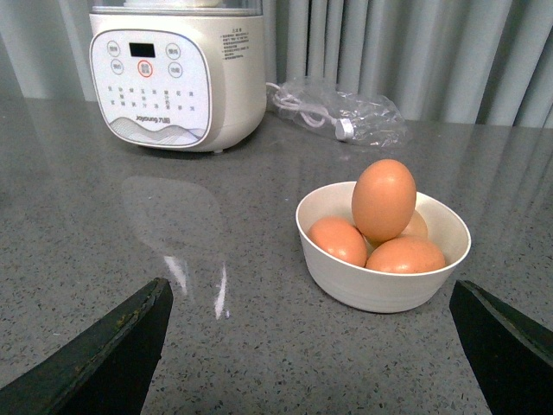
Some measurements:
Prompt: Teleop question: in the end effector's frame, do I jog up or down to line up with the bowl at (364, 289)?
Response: down

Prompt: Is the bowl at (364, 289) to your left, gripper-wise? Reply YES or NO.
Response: NO

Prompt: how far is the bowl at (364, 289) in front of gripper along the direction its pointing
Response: 8.4 cm

